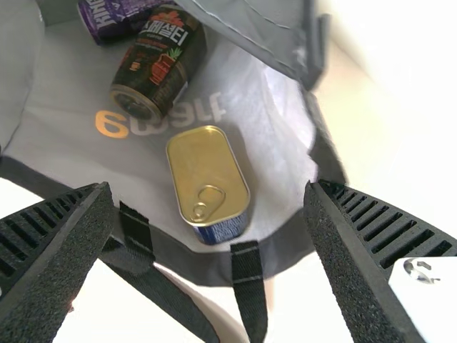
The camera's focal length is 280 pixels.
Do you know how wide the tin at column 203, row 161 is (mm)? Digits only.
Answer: 56
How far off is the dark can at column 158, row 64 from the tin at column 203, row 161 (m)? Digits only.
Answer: 0.121
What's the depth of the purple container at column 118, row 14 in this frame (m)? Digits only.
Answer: 0.351
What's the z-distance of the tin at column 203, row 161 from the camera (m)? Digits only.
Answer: 0.242
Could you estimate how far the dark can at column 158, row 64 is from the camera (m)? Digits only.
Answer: 0.286
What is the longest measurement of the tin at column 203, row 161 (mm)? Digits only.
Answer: 107
